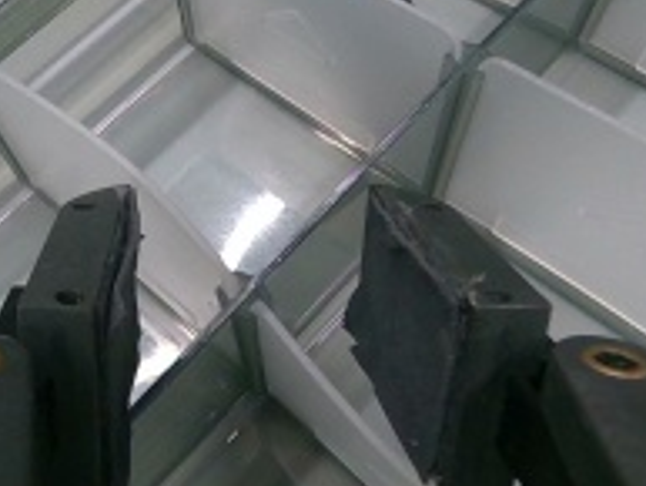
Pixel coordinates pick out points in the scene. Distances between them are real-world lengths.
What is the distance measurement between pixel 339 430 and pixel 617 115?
89mm

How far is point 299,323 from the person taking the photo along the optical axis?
5.04 inches

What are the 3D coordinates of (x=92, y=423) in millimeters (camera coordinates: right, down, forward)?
(-21, 17, 65)

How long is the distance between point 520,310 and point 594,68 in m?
0.11

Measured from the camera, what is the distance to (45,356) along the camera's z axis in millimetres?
64

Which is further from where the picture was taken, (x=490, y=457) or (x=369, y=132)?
(x=369, y=132)

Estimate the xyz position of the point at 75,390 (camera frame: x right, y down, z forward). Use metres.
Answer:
(-0.023, 0.014, 0.064)

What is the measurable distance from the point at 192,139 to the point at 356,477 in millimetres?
75

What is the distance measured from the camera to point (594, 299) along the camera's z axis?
0.434 feet

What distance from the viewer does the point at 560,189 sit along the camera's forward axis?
11.6 cm

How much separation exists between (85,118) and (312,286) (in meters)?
0.07

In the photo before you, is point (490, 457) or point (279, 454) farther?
point (279, 454)

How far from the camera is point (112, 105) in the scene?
0.15 meters

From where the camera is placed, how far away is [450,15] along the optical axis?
16.5 centimetres

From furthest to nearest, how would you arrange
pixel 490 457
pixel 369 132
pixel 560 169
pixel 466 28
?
pixel 466 28, pixel 369 132, pixel 560 169, pixel 490 457

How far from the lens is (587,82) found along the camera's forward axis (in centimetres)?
15.7

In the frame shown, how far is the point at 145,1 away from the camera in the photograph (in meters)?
0.17

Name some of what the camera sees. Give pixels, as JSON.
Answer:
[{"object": "divider", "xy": [262, 363]}]
